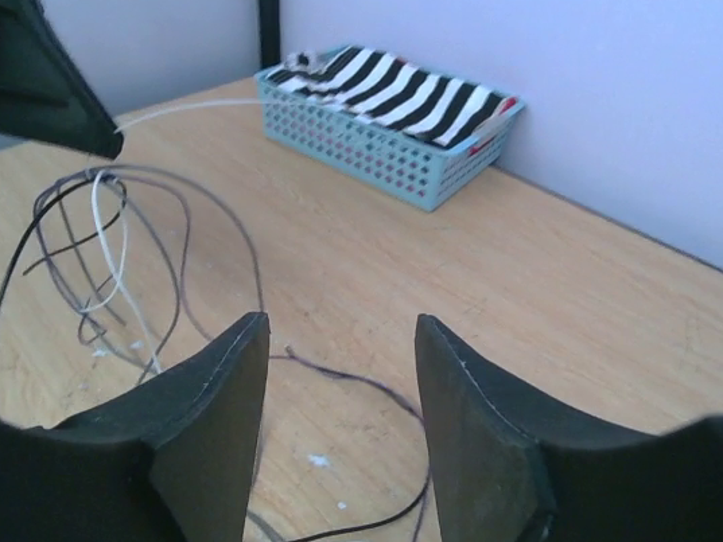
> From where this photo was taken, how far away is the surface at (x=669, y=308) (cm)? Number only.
51
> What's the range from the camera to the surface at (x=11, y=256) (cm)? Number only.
51
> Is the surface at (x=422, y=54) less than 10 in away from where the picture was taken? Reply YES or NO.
NO
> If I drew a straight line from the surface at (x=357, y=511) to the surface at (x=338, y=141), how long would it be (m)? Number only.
0.42
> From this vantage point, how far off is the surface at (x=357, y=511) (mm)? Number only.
346
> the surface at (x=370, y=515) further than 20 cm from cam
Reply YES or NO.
YES
